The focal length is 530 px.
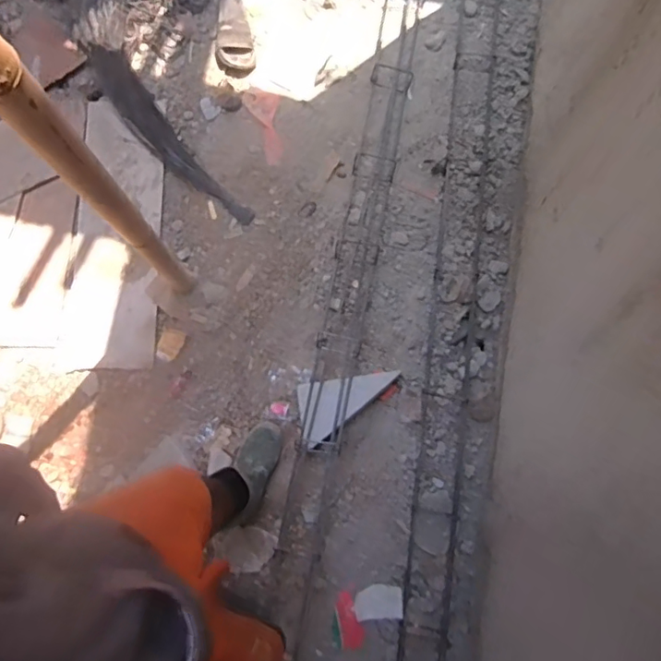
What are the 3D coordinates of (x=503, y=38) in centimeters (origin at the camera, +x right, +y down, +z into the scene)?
(52.1, -88.0, 160.9)

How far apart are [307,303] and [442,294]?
37.5cm

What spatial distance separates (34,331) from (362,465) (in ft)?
3.152

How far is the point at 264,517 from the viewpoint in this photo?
1348 mm

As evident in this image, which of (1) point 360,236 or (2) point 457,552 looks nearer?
(2) point 457,552

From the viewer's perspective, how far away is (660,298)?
743 mm

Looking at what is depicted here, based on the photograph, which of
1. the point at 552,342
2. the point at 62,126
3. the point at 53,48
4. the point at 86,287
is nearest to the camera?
the point at 62,126

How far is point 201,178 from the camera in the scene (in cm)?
155.6

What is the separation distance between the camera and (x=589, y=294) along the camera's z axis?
968mm

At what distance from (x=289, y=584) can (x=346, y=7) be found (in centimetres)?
166.9

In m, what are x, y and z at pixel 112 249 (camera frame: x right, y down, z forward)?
(-0.618, -0.228, 1.487)

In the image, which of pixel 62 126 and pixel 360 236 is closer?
pixel 62 126

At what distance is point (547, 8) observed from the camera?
4.794 ft

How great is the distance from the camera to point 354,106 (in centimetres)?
158.9

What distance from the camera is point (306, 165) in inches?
61.76

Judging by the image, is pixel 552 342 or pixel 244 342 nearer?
pixel 552 342

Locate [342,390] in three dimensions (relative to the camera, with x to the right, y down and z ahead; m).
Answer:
(0.030, 0.156, 1.386)

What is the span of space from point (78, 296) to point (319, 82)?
3.112ft

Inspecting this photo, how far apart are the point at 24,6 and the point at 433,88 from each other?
126.9 centimetres

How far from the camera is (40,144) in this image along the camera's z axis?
24.51 inches

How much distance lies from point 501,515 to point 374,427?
15.30 inches

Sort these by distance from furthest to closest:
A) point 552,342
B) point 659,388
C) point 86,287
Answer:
point 86,287, point 552,342, point 659,388

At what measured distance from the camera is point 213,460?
1.379 meters
